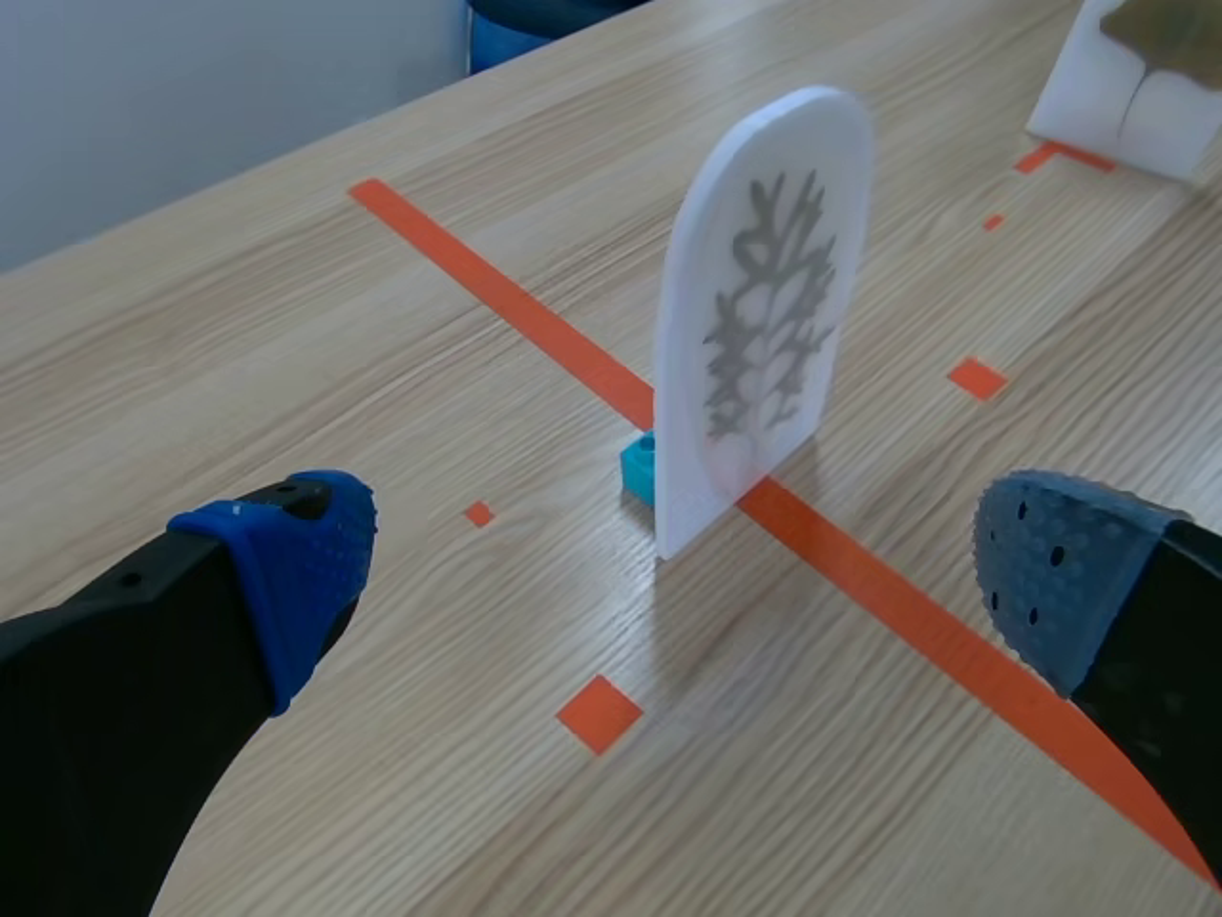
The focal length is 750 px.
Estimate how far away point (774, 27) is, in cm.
54.0
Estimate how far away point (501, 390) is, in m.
0.328
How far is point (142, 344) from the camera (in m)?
0.352
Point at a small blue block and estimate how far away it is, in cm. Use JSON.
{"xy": [638, 469], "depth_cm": 28.1}
